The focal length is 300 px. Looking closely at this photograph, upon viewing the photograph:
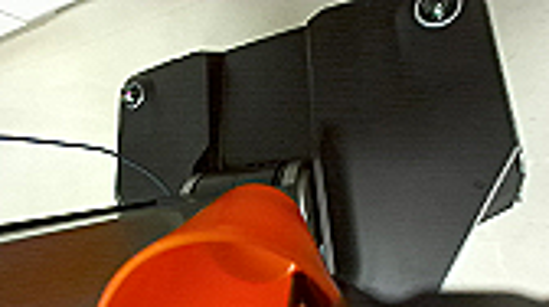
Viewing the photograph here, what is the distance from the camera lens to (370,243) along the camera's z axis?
36.9 centimetres

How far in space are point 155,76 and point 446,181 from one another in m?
0.529

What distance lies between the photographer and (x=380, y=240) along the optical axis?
36.6cm

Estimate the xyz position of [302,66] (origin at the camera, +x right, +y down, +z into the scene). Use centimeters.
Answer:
(4.7, -14.3, 49.0)

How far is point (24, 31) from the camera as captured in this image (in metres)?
1.236

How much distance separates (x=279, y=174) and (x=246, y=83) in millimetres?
246

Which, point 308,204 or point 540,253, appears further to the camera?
point 540,253

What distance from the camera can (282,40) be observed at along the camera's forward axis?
524 millimetres

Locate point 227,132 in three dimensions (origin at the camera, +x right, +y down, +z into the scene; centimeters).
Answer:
(-8.4, -3.8, 53.2)

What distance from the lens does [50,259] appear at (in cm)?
11.8

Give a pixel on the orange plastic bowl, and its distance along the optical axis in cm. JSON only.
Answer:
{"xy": [223, 253], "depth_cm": 16.5}

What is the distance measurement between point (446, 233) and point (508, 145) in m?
0.122

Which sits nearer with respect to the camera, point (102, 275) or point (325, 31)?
point (102, 275)

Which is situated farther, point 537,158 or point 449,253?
point 537,158

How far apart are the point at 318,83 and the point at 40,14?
1.228m

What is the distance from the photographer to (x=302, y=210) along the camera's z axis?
329 millimetres

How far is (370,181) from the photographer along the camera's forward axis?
0.381 m

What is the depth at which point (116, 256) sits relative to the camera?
141mm
